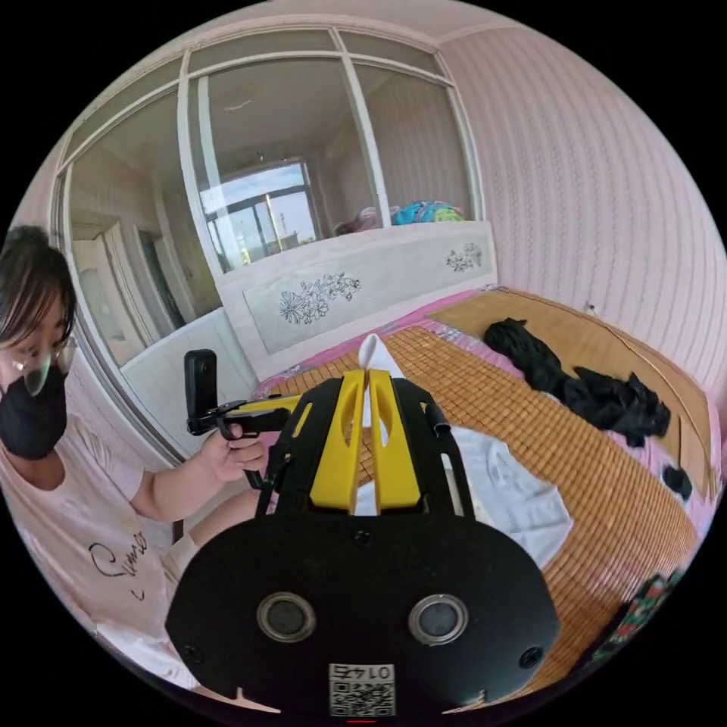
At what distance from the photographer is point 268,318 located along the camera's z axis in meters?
0.868

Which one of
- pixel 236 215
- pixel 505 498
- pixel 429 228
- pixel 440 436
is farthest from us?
pixel 429 228

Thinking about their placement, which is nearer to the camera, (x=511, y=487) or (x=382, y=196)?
(x=511, y=487)

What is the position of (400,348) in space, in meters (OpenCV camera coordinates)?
(0.163, -0.099, 0.937)

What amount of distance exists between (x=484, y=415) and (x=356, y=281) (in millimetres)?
803

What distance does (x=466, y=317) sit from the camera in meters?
1.067

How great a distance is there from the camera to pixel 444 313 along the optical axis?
3.755 feet

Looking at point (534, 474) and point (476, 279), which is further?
point (476, 279)

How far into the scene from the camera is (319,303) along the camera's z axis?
941mm

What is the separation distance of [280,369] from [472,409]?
84.0 cm

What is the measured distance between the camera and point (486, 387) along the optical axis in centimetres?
64.9

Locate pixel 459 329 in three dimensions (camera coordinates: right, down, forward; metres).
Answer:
(0.477, -0.208, 0.984)

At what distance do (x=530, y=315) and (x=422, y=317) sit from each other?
2.134 ft

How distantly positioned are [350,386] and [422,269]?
1209 millimetres

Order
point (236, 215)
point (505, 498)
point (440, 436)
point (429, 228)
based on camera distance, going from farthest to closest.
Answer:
point (429, 228)
point (236, 215)
point (505, 498)
point (440, 436)

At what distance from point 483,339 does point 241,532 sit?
1.030m

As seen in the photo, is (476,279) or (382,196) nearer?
(382,196)

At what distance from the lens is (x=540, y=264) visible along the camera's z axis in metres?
1.041

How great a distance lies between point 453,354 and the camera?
0.827m

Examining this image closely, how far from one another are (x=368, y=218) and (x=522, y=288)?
1204 mm

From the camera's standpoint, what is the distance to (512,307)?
107.9cm

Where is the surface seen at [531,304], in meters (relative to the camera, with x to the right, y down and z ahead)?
(1.071, -0.421, 1.068)

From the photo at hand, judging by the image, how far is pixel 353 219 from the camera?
1.012 metres
